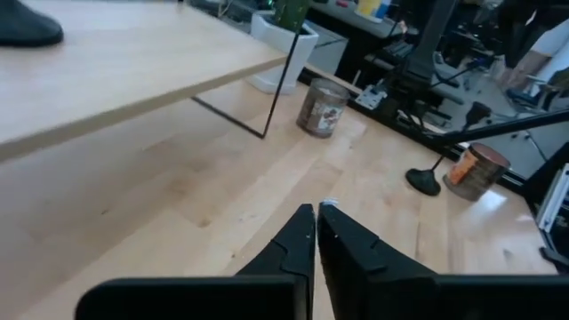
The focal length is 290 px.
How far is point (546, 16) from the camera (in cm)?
36.9
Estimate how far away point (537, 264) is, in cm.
45.8
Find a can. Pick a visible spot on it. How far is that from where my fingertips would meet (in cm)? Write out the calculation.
Where the fingertips would meet: pixel (313, 213), depth ≈ 11.0 cm
Can: pixel (483, 164), depth ≈ 51.5 cm
Forward = object depth − fingertip depth = 51.5 − 11.0 = 40.5 cm
Right of the fingertips ≈ 34.5 cm
Down from the fingertips ≈ -1.6 cm
Distance = √(forward² + right² + down²) = √(40.5² + 34.5² + (-1.6)²) = 53.2 cm
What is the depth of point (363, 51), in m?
1.005
